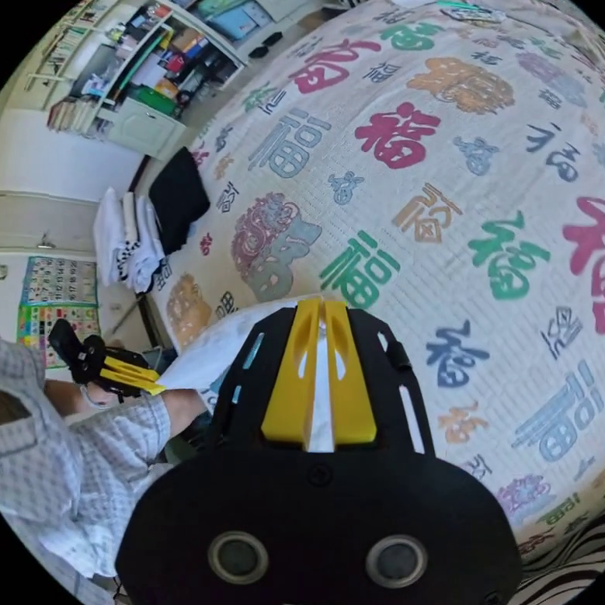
Operator: Find the distance between the surface at column 300, row 474 and the camera. Round it.
Robot: 0.04 m, roughly.
Operator: what's the real distance the surface at column 390, row 238 to the surface at column 455, row 142
Round it.
Robot: About 0.17 m, straight-line.
Operator: How far from the surface at column 505, row 272 is the surface at column 174, row 318? Round it.
Robot: About 0.64 m, straight-line.
Operator: What is the distance between the camera and the surface at column 174, row 318? Round it.
Robot: 0.50 m.
Operator: How far off is the surface at column 408, row 279 from whoever took this picture? Round it.
Robot: That's 0.24 m.
Operator: what is distance of the surface at column 455, row 142 to the camera
Round it.
Robot: I'd estimate 0.20 m.
Operator: How far into the scene is the surface at column 390, row 238, counting from the camera? Round it.
Robot: Looks like 0.25 m.
